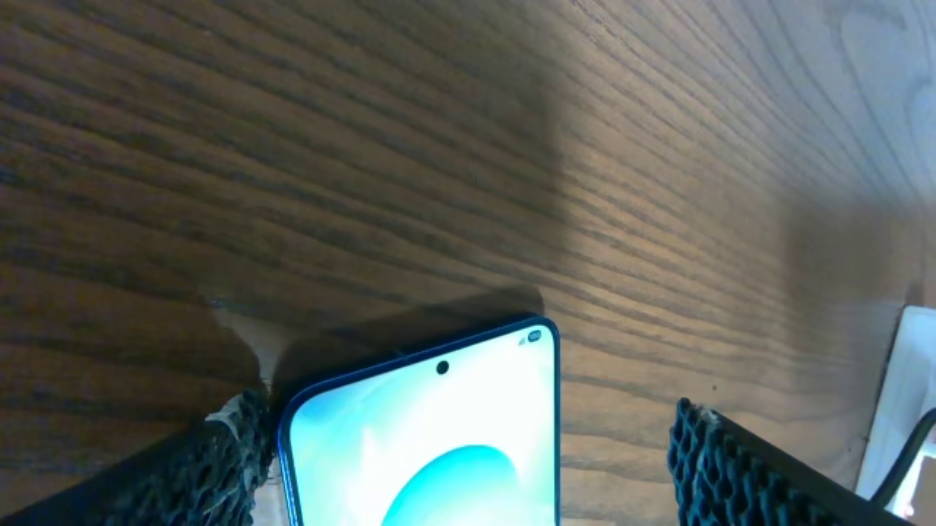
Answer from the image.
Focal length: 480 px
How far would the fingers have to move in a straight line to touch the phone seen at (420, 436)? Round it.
2cm.
